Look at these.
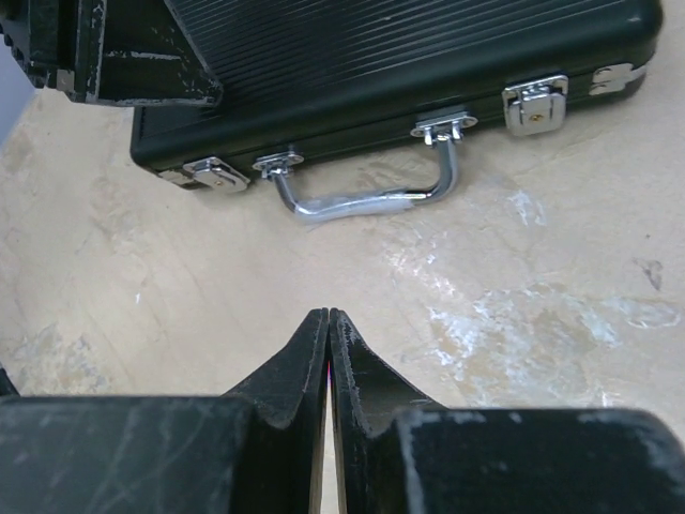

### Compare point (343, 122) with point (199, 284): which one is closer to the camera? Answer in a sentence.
Point (343, 122) is the nearer one.

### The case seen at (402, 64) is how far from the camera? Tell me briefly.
231 millimeters.

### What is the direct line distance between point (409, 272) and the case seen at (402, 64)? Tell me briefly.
Around 113 millimeters, point to point.

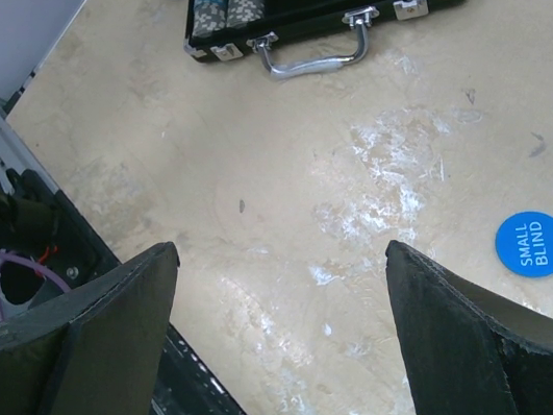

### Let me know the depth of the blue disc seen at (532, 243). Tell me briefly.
Roughly 337 millimeters.

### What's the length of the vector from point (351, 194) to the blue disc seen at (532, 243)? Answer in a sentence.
They're about 152 millimeters apart.

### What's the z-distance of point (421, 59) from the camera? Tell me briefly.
Around 414 millimeters.

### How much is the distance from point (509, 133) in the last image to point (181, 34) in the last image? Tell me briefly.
Looks like 396 millimeters.

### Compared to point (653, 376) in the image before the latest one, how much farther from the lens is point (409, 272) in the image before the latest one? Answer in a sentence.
That's about 58 millimeters.

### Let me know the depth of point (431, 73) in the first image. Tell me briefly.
Looks like 224 millimeters.

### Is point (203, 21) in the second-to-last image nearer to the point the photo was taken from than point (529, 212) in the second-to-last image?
no

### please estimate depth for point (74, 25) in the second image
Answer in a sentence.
Point (74, 25) in the second image sits about 663 millimeters away.

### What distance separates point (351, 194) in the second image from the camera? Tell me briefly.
About 415 millimeters.

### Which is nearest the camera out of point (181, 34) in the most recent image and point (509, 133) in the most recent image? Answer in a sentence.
The nearer one is point (509, 133) in the most recent image.

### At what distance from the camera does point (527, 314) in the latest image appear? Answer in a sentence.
Its depth is about 88 millimeters.

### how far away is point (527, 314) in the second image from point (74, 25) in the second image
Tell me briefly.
Approximately 732 millimeters.

